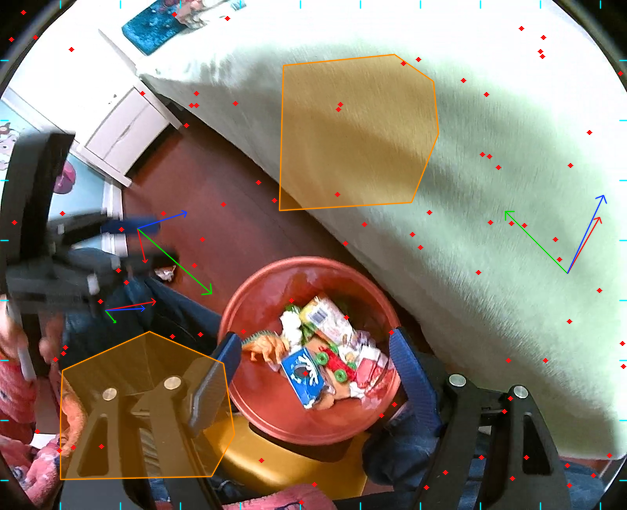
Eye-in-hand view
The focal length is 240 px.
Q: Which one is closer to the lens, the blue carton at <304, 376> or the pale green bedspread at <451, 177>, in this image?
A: pale green bedspread
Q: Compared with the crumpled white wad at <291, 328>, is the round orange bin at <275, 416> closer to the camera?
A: Yep.
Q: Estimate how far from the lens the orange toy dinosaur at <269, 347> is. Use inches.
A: 13.7
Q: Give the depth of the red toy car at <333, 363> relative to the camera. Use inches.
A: 14.2
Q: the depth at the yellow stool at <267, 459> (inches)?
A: 10.6
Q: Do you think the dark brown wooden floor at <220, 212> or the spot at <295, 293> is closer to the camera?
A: spot at <295, 293>
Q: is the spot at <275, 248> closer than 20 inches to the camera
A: Nope.
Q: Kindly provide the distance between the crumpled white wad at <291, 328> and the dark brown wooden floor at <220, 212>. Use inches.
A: 21.6
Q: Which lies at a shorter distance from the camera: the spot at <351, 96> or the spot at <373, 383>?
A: spot at <351, 96>
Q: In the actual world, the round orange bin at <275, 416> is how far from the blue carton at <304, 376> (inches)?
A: 2.9
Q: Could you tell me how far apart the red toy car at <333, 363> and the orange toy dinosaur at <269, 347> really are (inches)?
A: 4.1
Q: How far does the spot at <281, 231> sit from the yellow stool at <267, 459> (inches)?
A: 21.4
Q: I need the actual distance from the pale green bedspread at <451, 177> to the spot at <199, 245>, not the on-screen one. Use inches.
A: 31.2
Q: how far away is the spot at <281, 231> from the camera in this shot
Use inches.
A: 25.6
